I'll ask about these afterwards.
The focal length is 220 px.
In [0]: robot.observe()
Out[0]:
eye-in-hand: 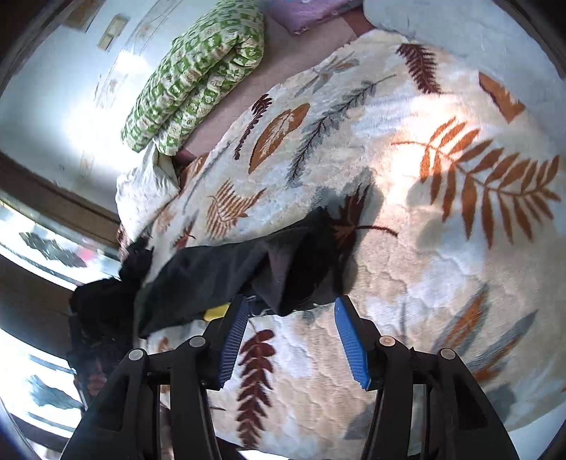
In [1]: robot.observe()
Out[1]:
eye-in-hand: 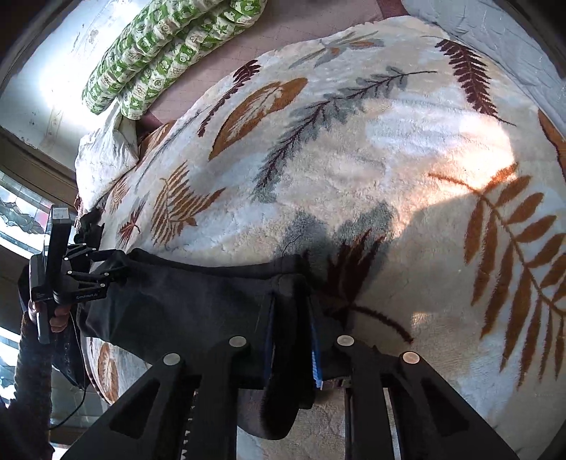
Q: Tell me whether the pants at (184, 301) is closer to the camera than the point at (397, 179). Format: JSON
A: {"estimate": false}
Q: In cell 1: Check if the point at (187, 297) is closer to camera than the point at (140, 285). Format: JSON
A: {"estimate": true}
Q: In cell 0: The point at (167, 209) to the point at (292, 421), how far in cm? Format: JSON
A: {"estimate_cm": 70.5}
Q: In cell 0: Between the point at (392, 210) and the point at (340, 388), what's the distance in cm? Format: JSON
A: {"estimate_cm": 15.7}
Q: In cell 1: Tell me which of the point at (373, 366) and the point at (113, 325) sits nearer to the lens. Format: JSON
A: {"estimate": "point at (373, 366)"}
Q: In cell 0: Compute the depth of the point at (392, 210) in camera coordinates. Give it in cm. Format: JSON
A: {"estimate_cm": 17.5}
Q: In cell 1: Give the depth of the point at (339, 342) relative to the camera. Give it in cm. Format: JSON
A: {"estimate_cm": 7.7}
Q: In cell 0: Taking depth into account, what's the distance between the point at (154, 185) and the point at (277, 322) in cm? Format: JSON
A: {"estimate_cm": 64.4}
